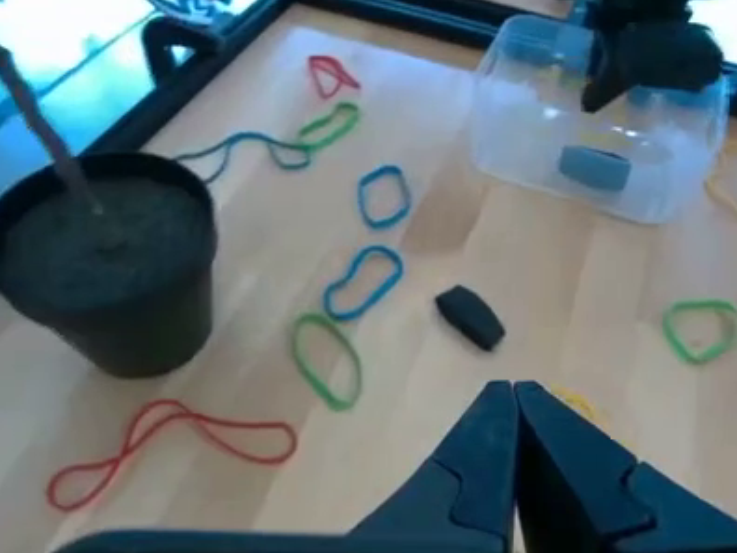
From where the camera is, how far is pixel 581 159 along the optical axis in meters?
0.47

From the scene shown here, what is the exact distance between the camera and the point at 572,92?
594 mm

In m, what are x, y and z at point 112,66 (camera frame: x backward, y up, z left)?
(-2.174, 0.709, 0.857)

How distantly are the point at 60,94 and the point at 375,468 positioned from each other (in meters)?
2.10

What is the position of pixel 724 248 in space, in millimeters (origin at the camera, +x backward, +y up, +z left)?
(-465, 23, -292)

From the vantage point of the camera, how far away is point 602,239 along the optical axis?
18.53 inches

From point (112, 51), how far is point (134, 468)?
220.9cm

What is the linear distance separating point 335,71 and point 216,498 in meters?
0.43

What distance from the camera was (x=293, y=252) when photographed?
46.2 cm

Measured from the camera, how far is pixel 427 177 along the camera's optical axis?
1.697ft

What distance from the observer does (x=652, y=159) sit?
1.442 feet

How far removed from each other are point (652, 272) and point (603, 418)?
5.54 inches

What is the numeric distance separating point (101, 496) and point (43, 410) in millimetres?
71

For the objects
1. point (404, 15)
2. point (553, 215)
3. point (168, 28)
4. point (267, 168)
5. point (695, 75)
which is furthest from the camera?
point (404, 15)

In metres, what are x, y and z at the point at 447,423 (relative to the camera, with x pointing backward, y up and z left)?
(-0.370, -0.092, -0.050)

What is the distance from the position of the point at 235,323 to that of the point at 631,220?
0.33m

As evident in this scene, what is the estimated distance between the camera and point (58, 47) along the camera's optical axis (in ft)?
7.27

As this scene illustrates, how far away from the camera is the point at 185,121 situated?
56.0 centimetres

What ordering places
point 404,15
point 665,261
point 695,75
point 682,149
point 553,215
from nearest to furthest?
point 695,75 < point 682,149 < point 665,261 < point 553,215 < point 404,15

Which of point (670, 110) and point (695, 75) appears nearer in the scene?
point (695, 75)

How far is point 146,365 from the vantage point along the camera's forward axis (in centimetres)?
37.7

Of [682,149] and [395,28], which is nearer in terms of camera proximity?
[682,149]

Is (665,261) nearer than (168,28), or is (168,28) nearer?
(665,261)
